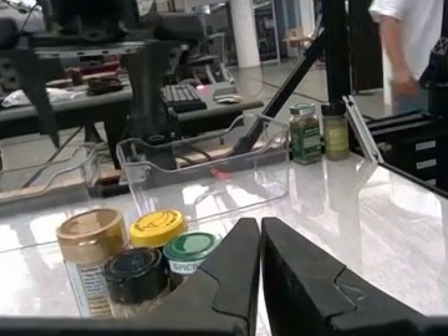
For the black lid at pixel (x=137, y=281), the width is 0.040 m.
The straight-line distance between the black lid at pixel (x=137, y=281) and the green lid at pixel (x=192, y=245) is 0.048 m.
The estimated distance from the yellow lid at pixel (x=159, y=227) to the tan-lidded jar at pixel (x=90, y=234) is 0.058 m.
